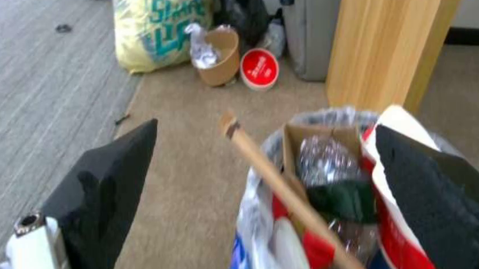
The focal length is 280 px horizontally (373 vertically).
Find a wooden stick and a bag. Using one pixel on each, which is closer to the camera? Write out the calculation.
Wooden stick: pixel (240, 138), depth ≈ 27.0 cm
Bag: pixel (156, 6), depth ≈ 76.6 cm
Compare the depths: 27.0 < 76.6
Closer to the camera: wooden stick
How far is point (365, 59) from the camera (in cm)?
54.2
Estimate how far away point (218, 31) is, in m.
0.823
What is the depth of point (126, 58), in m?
0.815
